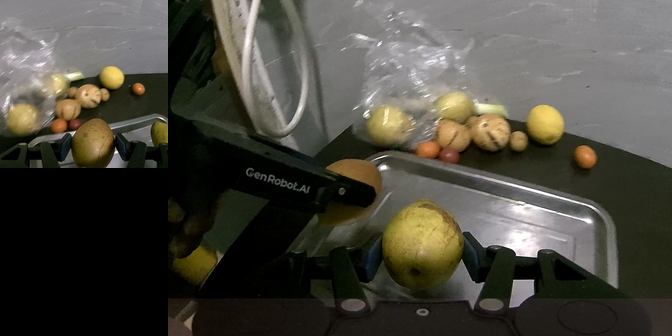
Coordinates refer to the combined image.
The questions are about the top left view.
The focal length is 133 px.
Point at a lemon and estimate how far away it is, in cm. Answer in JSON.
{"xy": [111, 77], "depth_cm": 28.7}
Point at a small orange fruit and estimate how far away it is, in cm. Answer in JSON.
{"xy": [59, 125], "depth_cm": 22.6}
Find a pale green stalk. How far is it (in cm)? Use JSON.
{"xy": [74, 75], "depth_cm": 32.2}
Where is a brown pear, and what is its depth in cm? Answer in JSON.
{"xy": [93, 143], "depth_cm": 11.6}
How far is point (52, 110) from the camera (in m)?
0.234
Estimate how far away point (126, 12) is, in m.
0.227
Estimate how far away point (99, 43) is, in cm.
28.2
